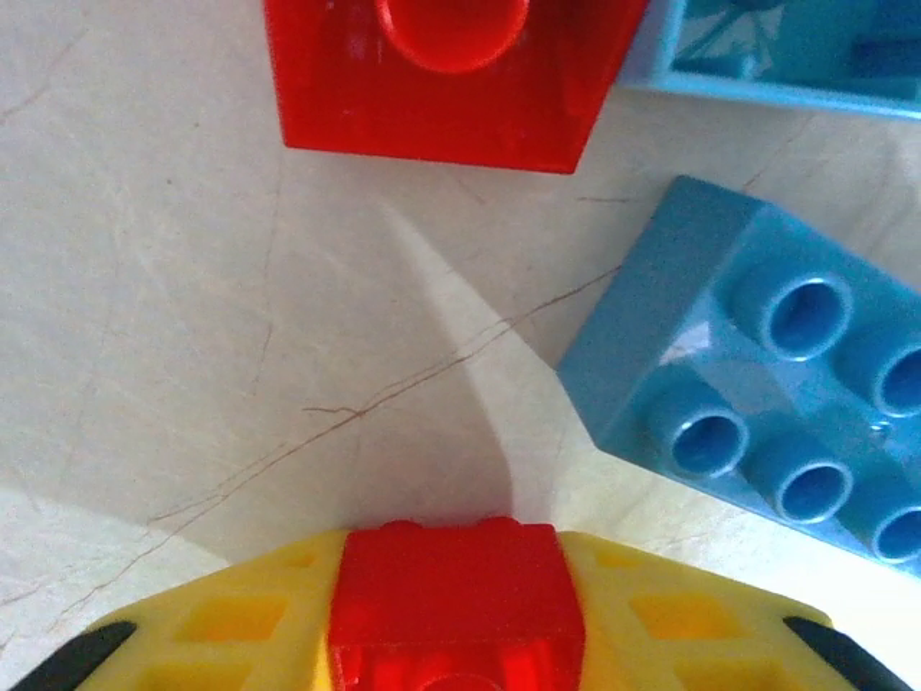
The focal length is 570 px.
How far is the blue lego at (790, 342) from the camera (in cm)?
6.6
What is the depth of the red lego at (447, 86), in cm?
5.3
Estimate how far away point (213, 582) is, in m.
0.072
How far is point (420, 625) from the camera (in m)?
0.070
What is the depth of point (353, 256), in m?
0.072
